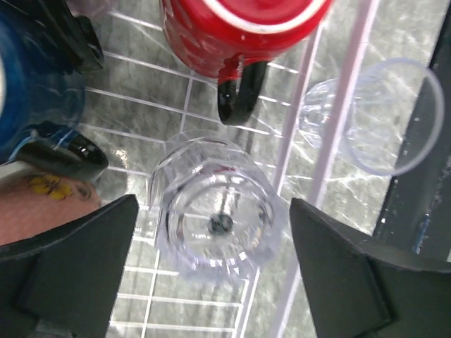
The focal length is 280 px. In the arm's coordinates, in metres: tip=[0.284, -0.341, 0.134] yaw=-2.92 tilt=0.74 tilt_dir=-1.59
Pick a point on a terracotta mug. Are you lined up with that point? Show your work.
Terracotta mug: at (39, 202)
Spot straight below the gripper: (213, 203)
Error right in the image ≈ -0.091 m
Error up in the image ≈ 0.001 m
Image right, in the arm's axes = (cos(yaw), sin(yaw)) = (cos(-2.92), sin(-2.92)) = (-0.976, -0.220)
Image up, in the arm's axes = (-sin(yaw), cos(yaw)) = (0.220, -0.976)
Move = error right * image right + error up * image up = -0.091 * (-0.976, -0.220) + 0.001 * (0.220, -0.976) = (0.089, 0.019) m
Goal = tip + move = (0.284, -0.341) + (0.089, 0.019) = (0.373, -0.322) m
Distance to move = sqrt(0.089^2 + 0.019^2) = 0.091 m
Lined up (within 0.02 m)? 0.091 >= 0.02, so no
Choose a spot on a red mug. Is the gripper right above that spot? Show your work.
Red mug: at (218, 36)
Spot straight below the gripper: (213, 203)
Error right in the image ≈ 0.000 m
Error up in the image ≈ 0.081 m
Image right, in the arm's axes = (cos(yaw), sin(yaw)) = (cos(-2.92), sin(-2.92)) = (-0.976, -0.220)
Image up, in the arm's axes = (-sin(yaw), cos(yaw)) = (0.220, -0.976)
Move = error right * image right + error up * image up = 0.000 * (-0.976, -0.220) + 0.081 * (0.220, -0.976) = (0.018, -0.079) m
Goal = tip + move = (0.284, -0.341) + (0.018, -0.079) = (0.302, -0.420) m
Distance to move = sqrt(0.018^2 + (-0.079)^2) = 0.081 m
Lined up (within 0.02 m)? 0.081 >= 0.02, so no
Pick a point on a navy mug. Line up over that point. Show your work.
Navy mug: at (49, 46)
Spot straight below the gripper: (213, 203)
Error right in the image ≈ -0.079 m
Error up in the image ≈ 0.079 m
Image right, in the arm's axes = (cos(yaw), sin(yaw)) = (cos(-2.92), sin(-2.92)) = (-0.976, -0.220)
Image up, in the arm's axes = (-sin(yaw), cos(yaw)) = (0.220, -0.976)
Move = error right * image right + error up * image up = -0.079 * (-0.976, -0.220) + 0.079 * (0.220, -0.976) = (0.094, -0.060) m
Goal = tip + move = (0.284, -0.341) + (0.094, -0.060) = (0.378, -0.401) m
Distance to move = sqrt(0.094^2 + (-0.060)^2) = 0.112 m
Already lined up (within 0.02 m)? 0.112 >= 0.02, so no
